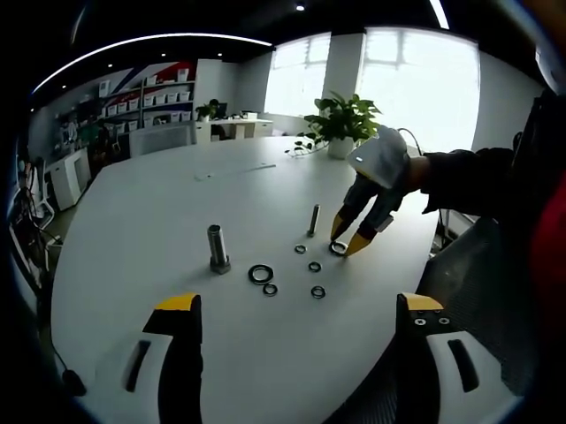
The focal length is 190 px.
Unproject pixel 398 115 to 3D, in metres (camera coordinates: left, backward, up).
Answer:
(-1.420, -1.963, 1.367)

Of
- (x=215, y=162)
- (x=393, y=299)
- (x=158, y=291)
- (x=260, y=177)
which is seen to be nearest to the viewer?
(x=158, y=291)

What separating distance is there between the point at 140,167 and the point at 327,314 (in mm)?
836

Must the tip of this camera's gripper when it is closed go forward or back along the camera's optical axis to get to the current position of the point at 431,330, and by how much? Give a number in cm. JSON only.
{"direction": "back", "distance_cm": 5.7}

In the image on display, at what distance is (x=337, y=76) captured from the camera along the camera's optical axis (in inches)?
89.99

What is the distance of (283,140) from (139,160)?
3.027 feet

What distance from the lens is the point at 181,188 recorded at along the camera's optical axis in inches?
17.34

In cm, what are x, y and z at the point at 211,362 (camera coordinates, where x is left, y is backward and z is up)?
(8.1, -13.0, -14.5)

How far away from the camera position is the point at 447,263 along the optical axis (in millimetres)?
249

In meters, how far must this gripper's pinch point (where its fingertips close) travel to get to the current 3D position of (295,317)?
0.10

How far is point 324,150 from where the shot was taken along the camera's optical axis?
3.569 ft

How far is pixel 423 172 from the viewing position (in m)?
0.23

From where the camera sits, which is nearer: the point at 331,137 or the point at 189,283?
the point at 189,283

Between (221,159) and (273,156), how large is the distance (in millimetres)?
233

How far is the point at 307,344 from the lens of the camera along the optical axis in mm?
167

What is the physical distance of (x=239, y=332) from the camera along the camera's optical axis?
0.553 ft

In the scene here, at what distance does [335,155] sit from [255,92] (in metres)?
4.19

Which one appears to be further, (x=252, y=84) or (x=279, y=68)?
(x=252, y=84)

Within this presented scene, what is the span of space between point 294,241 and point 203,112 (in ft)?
10.18

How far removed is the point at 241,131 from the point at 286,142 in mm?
2157

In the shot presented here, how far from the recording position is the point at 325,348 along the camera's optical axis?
16.4cm

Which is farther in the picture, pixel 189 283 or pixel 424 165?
pixel 424 165

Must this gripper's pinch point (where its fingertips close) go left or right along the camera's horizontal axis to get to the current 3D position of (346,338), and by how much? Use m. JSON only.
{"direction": "right", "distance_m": 0.057}

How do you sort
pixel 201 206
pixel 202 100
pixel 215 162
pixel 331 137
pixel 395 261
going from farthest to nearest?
1. pixel 202 100
2. pixel 331 137
3. pixel 215 162
4. pixel 201 206
5. pixel 395 261

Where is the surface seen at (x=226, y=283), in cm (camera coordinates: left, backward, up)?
(8.6, -22.3, -8.8)

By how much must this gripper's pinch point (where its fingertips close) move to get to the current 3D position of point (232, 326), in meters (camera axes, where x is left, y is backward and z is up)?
(0.071, -0.058, -0.063)

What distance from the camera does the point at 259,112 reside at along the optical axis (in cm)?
387.7
